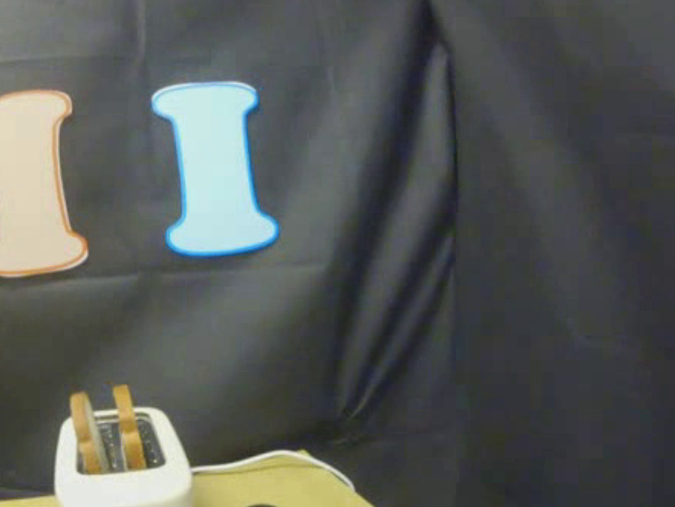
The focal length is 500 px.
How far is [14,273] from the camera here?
0.59 m

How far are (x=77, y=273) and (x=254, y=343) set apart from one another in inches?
11.51

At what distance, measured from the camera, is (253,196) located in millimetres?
757

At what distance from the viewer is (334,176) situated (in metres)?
0.80

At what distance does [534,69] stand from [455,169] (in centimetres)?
28.3

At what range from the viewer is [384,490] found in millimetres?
815

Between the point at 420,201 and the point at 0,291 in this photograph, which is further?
the point at 420,201

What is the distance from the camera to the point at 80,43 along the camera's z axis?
2.113ft

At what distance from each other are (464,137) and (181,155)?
52.6cm

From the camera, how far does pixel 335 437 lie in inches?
31.35

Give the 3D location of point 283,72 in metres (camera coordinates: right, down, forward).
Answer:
(-0.067, -0.353, 0.803)

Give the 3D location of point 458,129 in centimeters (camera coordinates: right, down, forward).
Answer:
(24.8, -27.1, 91.8)

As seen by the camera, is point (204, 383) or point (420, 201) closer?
point (204, 383)

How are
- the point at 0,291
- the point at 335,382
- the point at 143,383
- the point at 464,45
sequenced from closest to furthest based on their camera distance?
the point at 0,291 < the point at 143,383 < the point at 335,382 < the point at 464,45

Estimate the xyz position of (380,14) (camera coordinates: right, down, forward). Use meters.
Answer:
(0.131, -0.539, 0.890)

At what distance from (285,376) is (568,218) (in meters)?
0.55

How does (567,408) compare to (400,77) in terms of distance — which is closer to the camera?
(567,408)

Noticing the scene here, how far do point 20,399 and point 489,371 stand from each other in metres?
0.78

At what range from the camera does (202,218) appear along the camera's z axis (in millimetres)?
719

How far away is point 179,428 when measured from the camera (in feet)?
2.21

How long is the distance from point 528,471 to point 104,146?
35.25 inches

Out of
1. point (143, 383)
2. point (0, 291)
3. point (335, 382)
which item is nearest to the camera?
point (0, 291)

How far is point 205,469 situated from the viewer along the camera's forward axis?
62.9 centimetres
